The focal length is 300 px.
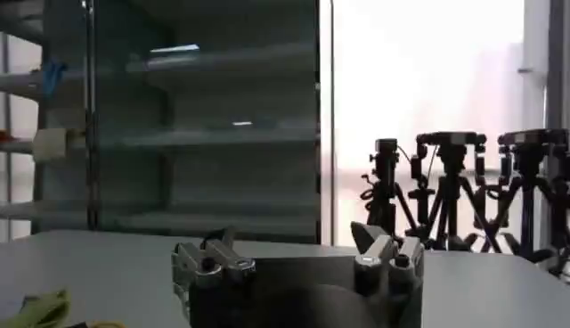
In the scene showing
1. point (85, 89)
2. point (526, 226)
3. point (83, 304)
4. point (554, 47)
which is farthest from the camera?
point (554, 47)

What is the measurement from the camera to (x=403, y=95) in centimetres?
155.7

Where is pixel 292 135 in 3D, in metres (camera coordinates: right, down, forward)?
(0.015, -0.133, 1.132)

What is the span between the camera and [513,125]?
1.479 m

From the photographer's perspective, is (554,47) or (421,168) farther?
(554,47)

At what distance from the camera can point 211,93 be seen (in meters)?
1.628

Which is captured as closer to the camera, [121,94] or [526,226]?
[526,226]

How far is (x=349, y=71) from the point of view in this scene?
1595 millimetres

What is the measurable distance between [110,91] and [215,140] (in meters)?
0.545

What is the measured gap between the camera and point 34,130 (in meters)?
1.921

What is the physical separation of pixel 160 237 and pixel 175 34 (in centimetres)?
136.8

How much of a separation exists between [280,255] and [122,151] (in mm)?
1103

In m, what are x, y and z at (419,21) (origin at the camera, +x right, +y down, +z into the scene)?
(0.691, -0.776, 1.537)

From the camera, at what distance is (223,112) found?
1.615 meters

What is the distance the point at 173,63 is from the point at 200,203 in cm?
73.1

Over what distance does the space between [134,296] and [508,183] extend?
4.686 feet

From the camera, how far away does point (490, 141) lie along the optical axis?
58.17 inches

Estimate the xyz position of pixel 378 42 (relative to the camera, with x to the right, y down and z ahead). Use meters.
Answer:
(0.484, -0.680, 1.570)

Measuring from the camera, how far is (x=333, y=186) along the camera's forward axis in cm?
157.0

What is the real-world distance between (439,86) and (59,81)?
6.314ft

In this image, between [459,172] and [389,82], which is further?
[389,82]

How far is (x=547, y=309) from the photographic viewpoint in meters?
0.378

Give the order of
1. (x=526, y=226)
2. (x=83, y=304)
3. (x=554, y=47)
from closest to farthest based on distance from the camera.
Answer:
(x=83, y=304) → (x=526, y=226) → (x=554, y=47)
